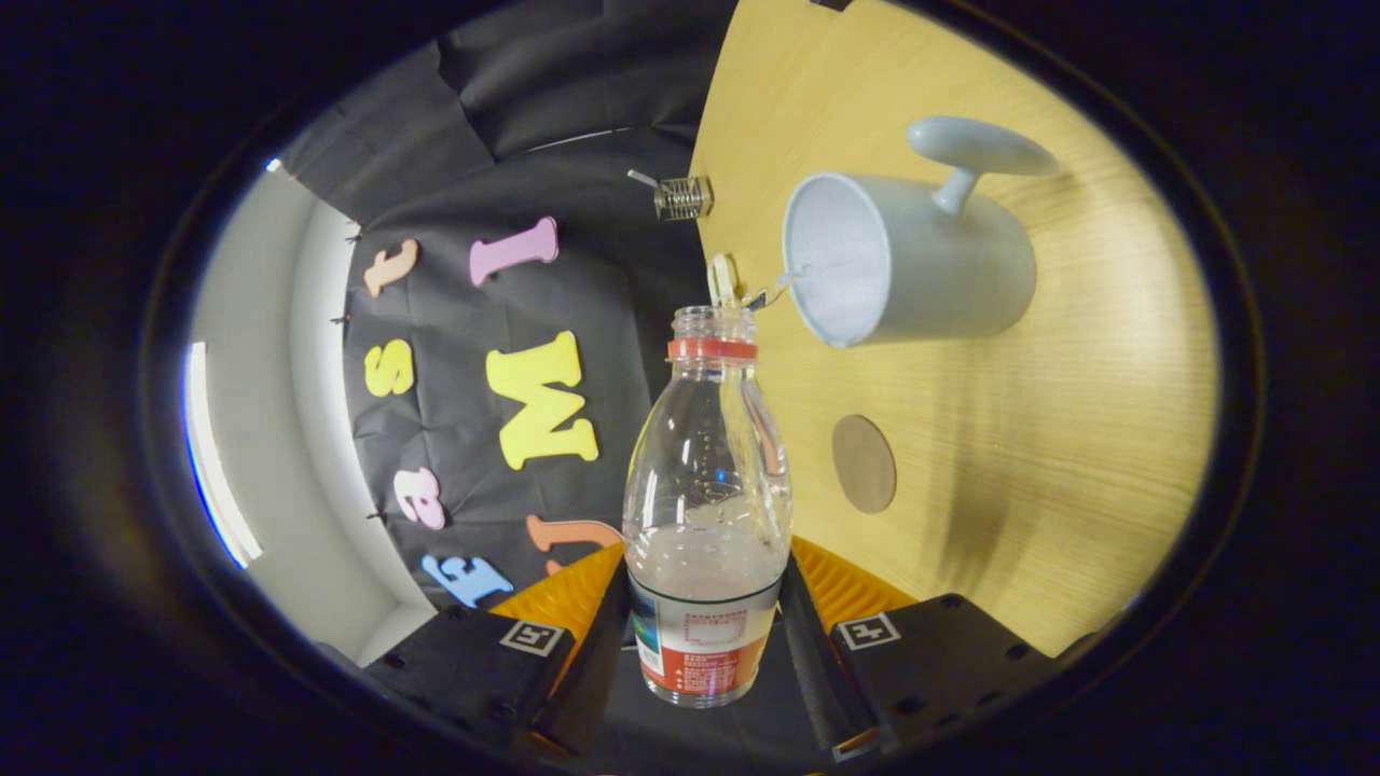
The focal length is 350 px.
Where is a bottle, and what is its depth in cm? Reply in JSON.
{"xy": [706, 507], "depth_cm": 10.0}
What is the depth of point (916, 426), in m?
0.233
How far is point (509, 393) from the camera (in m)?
0.815
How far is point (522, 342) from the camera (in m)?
0.801
